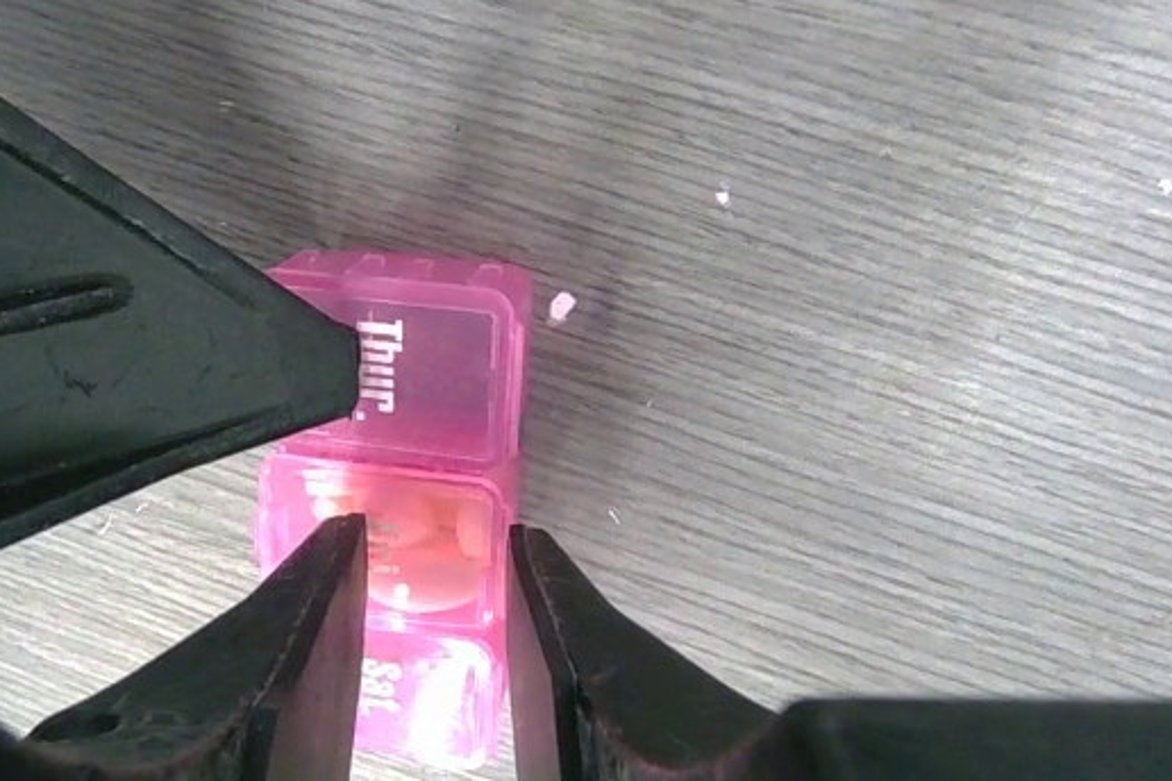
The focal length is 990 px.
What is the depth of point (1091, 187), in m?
0.130
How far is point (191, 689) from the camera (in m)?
0.084
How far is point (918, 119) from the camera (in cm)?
13.2
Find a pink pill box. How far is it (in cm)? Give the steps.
Position in the image: (412, 466)
Edges: (260, 499), (514, 516)
Span in the image = √((514 - 260)² + (516 - 499)²) = 255 px
Actual span ≈ 4.0 cm
Depth = focal length × actual span / span in the image = 990 × 4.0 / 255 = 15.5 cm
